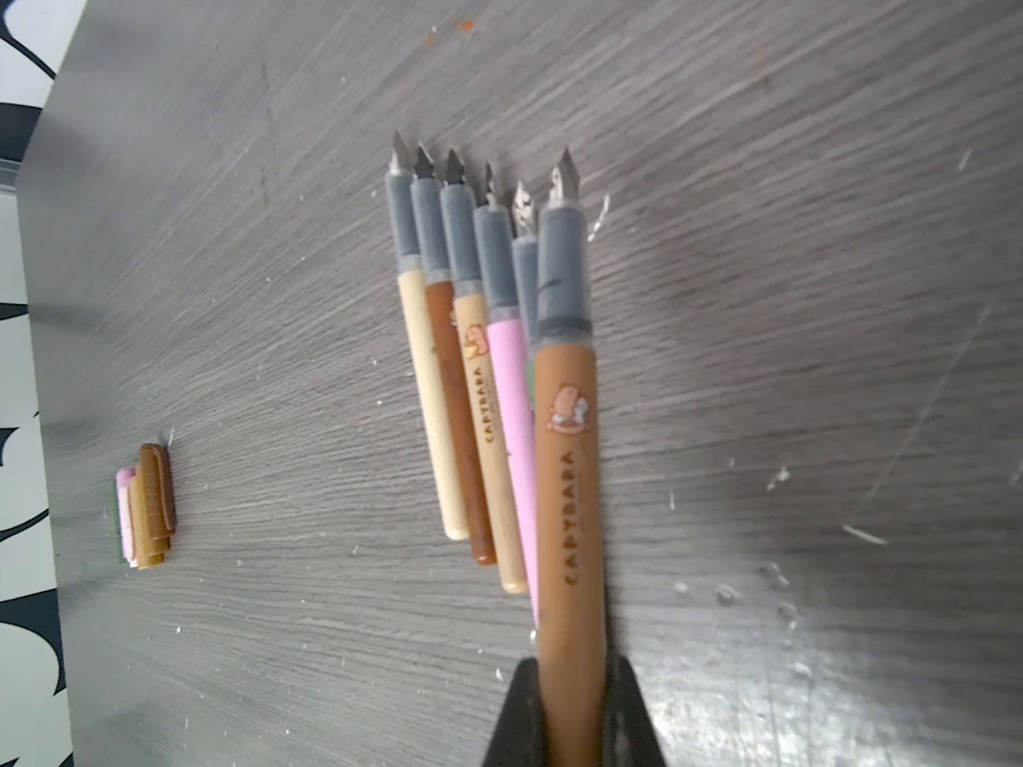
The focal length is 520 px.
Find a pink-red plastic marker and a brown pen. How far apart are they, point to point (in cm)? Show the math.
Pink-red plastic marker: at (492, 218), depth ≈ 15.0 cm
Brown pen: at (425, 190), depth ≈ 16.9 cm
Difference in the image plane ≈ 2.8 cm
Depth difference = 16.9 − 15.0 = 1.9 cm
Total distance = √(difference in the image plane² + depth difference²) = √(2.8² + 1.9²) = 3.4 cm
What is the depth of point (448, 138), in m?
0.173
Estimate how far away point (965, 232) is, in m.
0.091
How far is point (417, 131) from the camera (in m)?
0.182
